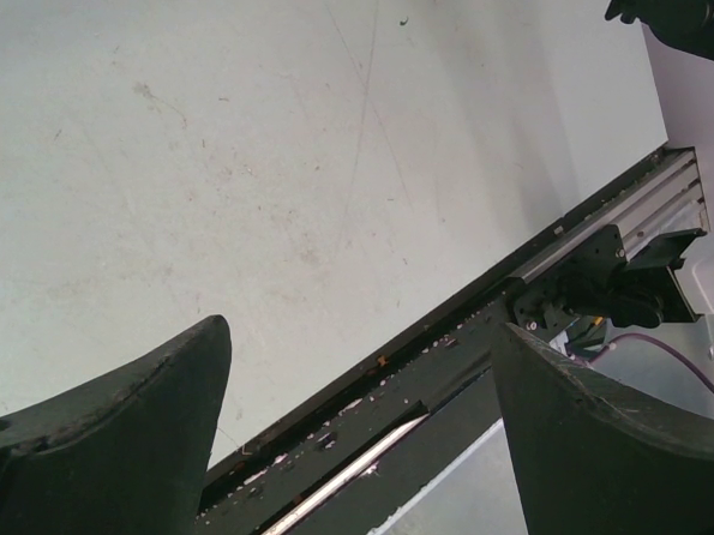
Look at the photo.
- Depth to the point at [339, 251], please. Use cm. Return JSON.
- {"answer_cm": 44.3}
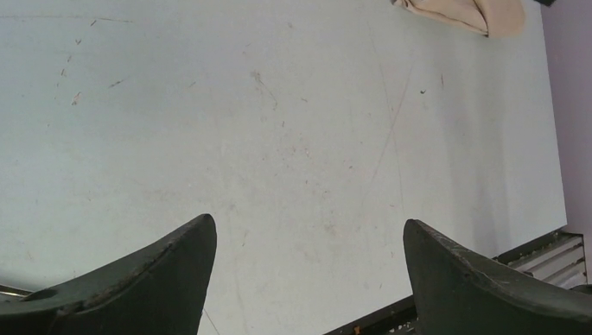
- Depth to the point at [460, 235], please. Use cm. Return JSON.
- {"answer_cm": 50.3}
